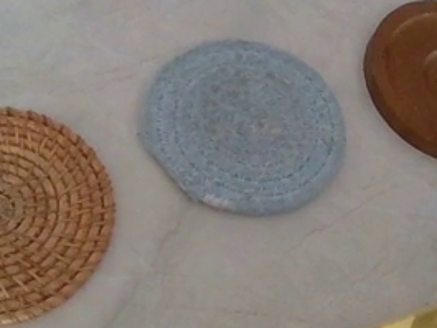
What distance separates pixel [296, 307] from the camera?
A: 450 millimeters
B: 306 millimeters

B: 306 millimeters

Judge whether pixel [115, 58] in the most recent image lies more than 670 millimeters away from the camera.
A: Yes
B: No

B: No

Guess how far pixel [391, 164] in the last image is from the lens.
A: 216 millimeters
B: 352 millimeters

B: 352 millimeters

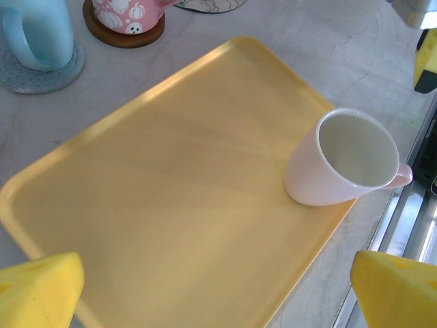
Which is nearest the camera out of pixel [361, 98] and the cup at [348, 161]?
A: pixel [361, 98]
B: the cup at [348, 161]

B: the cup at [348, 161]

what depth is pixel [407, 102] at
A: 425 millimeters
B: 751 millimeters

A: 425 millimeters

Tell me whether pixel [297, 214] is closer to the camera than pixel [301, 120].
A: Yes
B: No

A: Yes

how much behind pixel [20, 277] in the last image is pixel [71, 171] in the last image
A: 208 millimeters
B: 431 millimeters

A: 208 millimeters

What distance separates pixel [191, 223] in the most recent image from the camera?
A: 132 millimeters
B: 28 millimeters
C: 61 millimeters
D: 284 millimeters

D: 284 millimeters

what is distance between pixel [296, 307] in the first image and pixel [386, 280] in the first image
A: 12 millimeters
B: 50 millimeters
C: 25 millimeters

B: 50 millimeters

